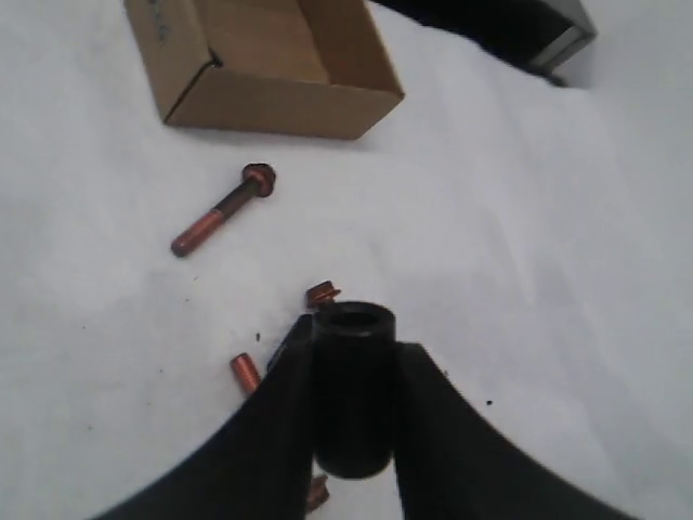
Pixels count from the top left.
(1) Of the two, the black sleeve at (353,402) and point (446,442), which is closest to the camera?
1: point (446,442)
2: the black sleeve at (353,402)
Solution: 1: point (446,442)
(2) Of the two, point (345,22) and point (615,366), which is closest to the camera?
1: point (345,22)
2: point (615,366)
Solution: 1: point (345,22)
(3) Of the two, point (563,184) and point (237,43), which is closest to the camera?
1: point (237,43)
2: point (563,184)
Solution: 1: point (237,43)
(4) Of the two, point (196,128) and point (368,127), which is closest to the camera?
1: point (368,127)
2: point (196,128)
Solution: 2: point (196,128)
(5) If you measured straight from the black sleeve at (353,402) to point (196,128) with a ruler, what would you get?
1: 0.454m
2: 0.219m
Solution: 2: 0.219m
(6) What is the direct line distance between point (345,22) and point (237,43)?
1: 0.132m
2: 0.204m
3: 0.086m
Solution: 3: 0.086m
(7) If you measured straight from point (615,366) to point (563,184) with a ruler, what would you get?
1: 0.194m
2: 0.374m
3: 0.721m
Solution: 1: 0.194m
